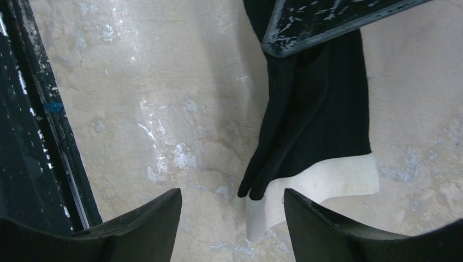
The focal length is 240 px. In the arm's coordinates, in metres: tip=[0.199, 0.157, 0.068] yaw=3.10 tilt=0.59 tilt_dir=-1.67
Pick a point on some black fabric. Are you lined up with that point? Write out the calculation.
Black fabric: pixel (314, 127)
Going straight down, the gripper lands at: (228, 164)
Gap right in the picture ≈ 0.072 m
Gap up in the picture ≈ 0.033 m
Picture right, in the arm's axes = (cos(yaw), sin(yaw)) = (cos(3.10), sin(3.10)) = (-0.999, 0.042)
Picture up, in the arm's axes = (-sin(yaw), cos(yaw)) = (-0.042, -0.999)
Move = gap right × picture right + gap up × picture up = 0.072 × (-0.999, 0.042) + 0.033 × (-0.042, -0.999) = (-0.073, -0.030) m
New position = tip + move = (0.199, 0.157) + (-0.073, -0.030) = (0.126, 0.127) m
Distance to move = √((-0.073)² + (-0.030)²) = 0.079 m
Lined up (within 0.02 m)? 0.079 ≥ 0.02, so no
